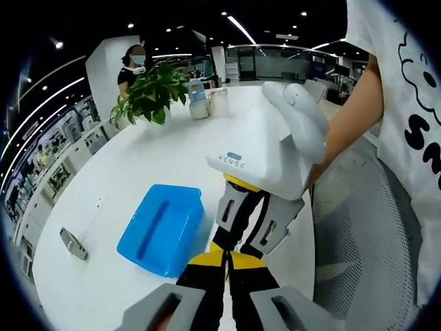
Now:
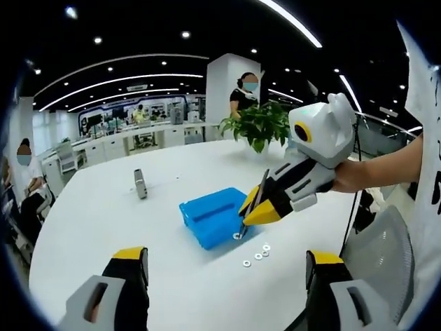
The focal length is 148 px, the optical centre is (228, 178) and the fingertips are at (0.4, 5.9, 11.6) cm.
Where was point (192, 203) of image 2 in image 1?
[126, 234]
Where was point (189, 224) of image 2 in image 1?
[139, 263]
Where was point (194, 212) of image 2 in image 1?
[135, 245]
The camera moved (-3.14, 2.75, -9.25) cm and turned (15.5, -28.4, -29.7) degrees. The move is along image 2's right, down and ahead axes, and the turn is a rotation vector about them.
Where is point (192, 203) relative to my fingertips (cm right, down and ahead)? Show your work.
Same point in image 1: (126, 234)
Lens distortion: too large to triangulate
Estimated depth ~ 35.2 cm
Right of the camera ~ -8.9 cm
Down from the camera ~ 6.1 cm
Offset = (right, down, depth) - fingertips = (-8.9, 6.1, 35.2) - (0.4, 5.9, 11.6) = (-9.3, 0.2, 23.6) cm
Between the fingers? no
